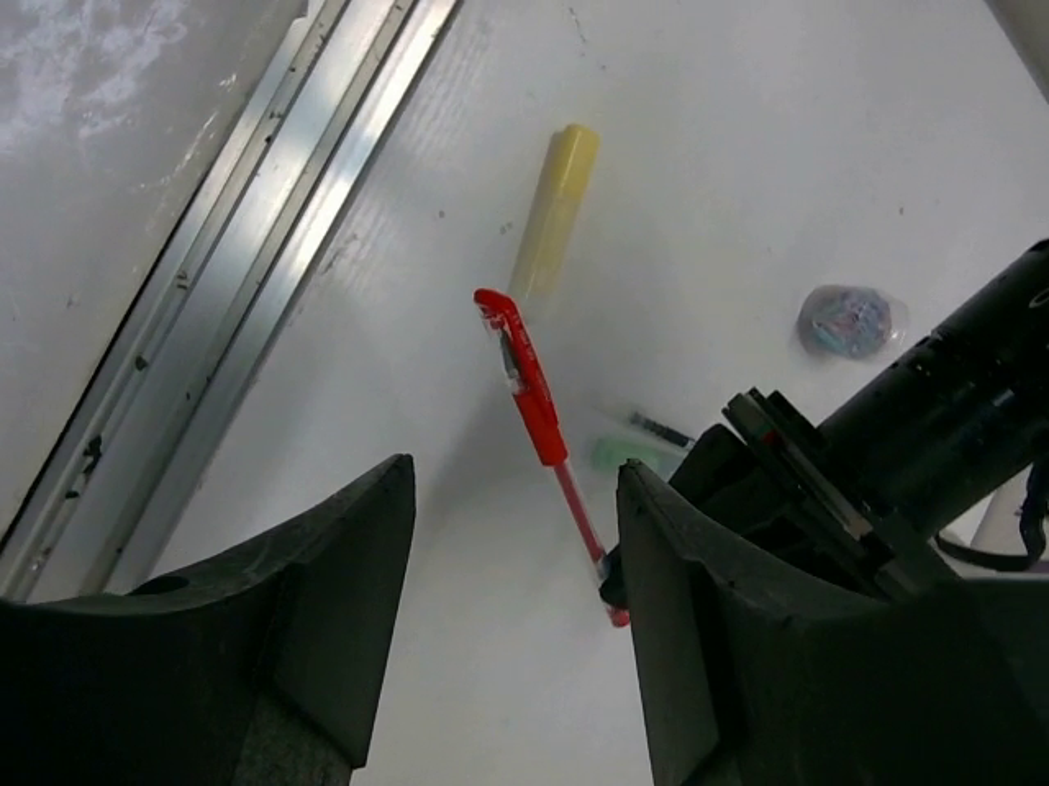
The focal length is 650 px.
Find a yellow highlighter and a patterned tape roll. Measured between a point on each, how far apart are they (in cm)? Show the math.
Yellow highlighter: at (553, 210), depth ≈ 38.3 cm
Patterned tape roll: at (848, 320), depth ≈ 47.8 cm
Offset across the image ≈ 22.9 cm
Depth offset = 47.8 − 38.3 = 9.5 cm
Total distance = √(offset across the image² + depth offset²) = √(22.9² + 9.5²) = 24.8 cm
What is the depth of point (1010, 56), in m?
0.559
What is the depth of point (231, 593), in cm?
7.1
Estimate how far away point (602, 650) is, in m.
0.477
